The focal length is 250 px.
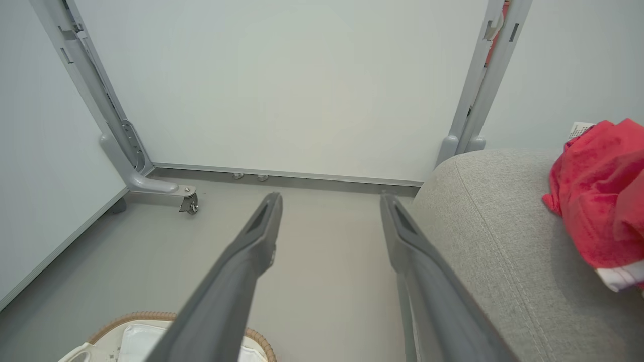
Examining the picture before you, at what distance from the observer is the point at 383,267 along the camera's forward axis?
0.649 meters

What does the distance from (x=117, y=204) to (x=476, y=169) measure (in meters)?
1.040

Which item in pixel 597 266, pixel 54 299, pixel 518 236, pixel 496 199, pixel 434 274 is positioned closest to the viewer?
pixel 434 274

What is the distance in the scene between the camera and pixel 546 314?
0.204m

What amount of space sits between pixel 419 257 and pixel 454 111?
0.693m

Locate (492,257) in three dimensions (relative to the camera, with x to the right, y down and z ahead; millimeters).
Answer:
(184, 65, 265)

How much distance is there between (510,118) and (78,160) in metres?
1.150

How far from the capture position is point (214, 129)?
0.791m

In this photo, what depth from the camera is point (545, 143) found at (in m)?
0.659

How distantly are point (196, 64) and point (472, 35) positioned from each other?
68.3cm

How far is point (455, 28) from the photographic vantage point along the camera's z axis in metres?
0.532

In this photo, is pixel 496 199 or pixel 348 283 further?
pixel 348 283

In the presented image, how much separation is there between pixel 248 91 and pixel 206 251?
18.41 inches

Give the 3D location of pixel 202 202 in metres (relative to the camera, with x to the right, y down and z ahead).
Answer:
(-0.428, 0.016, 0.878)

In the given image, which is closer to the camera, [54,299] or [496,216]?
[496,216]

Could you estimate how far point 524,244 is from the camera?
0.255 metres

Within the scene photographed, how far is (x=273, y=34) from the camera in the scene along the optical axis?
0.589 meters

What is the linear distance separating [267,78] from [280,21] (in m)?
0.140

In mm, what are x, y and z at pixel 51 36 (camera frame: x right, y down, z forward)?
(-640, -380, 539)

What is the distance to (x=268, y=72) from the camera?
2.140ft

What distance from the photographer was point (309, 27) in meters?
0.568

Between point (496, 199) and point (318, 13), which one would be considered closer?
point (496, 199)

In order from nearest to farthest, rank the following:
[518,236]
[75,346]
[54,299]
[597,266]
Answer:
[597,266] → [518,236] → [75,346] → [54,299]
